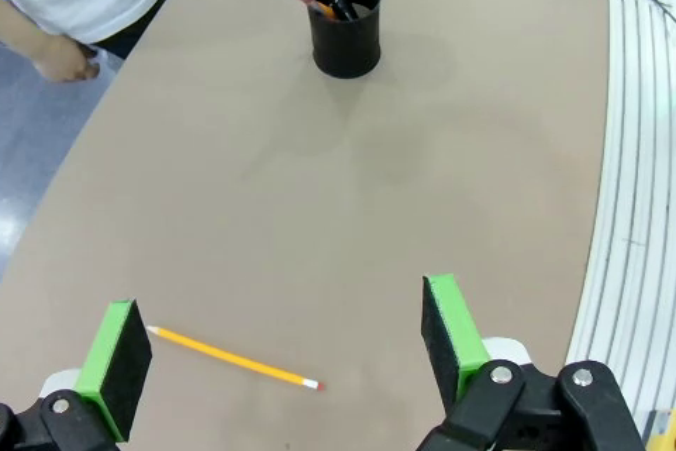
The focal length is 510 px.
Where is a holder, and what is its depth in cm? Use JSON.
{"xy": [347, 27], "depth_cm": 51.2}
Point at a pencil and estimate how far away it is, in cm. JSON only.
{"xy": [233, 358], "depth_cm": 46.0}
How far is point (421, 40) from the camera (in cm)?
60.2
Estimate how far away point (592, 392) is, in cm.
7.9
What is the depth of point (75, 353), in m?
0.489
